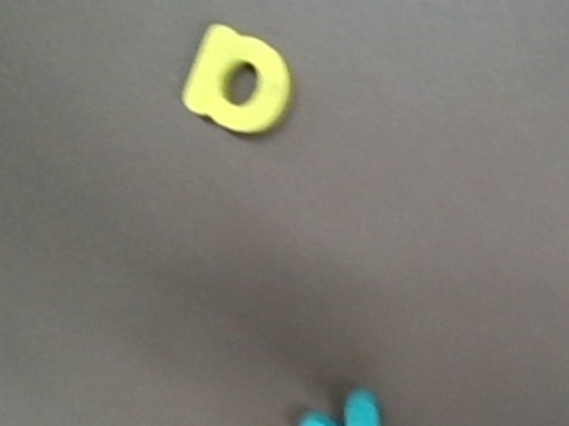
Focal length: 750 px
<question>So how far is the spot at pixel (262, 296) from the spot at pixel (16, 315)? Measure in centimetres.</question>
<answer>The distance from the spot at pixel (262, 296) to the spot at pixel (16, 315) is 7.4 centimetres.</answer>
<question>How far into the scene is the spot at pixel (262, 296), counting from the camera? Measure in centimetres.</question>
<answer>The range from the camera to the spot at pixel (262, 296) is 21.4 centimetres.</answer>
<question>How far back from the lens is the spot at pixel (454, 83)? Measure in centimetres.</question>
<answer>The range from the camera to the spot at pixel (454, 83) is 19.8 centimetres.</answer>
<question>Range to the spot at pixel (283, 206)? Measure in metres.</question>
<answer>The camera sees the spot at pixel (283, 206) at a depth of 0.210 metres.</answer>
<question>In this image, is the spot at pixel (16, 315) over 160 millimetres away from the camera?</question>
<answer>yes</answer>
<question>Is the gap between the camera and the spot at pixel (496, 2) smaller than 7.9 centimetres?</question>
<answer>no</answer>
